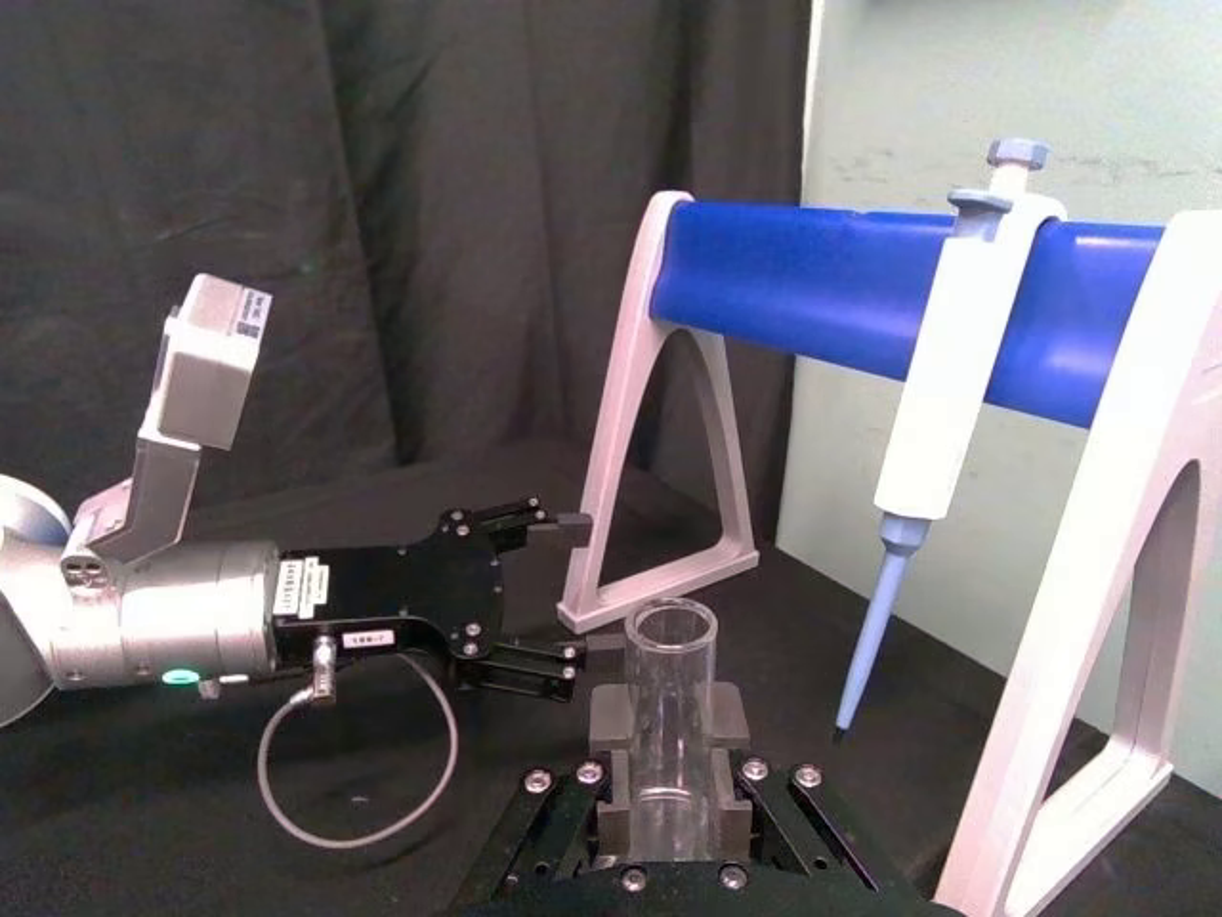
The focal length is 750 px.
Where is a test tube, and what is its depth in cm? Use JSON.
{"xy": [673, 631], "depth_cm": 14.5}
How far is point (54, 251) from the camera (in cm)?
58.3
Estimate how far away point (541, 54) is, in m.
0.707
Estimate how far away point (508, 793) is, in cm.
38.0
